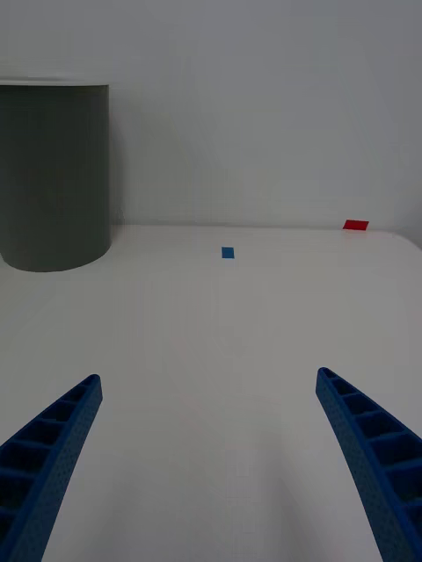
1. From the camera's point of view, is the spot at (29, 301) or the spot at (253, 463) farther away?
spot at (29, 301)
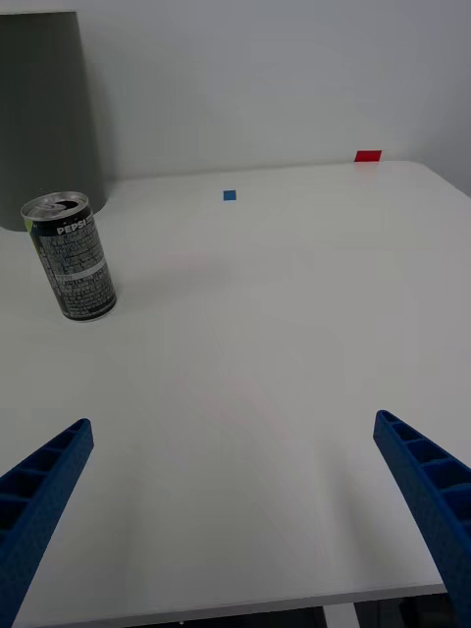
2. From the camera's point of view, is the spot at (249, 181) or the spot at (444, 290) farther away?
spot at (249, 181)
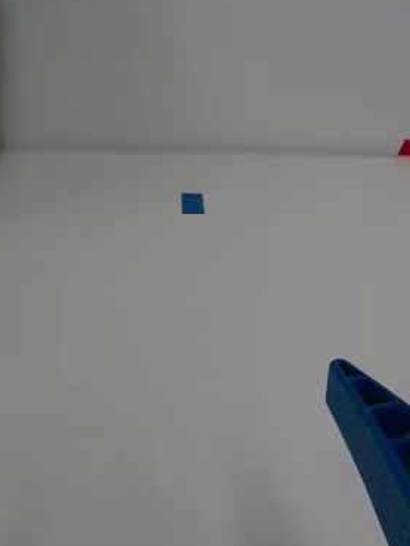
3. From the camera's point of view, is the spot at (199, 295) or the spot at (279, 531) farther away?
spot at (199, 295)
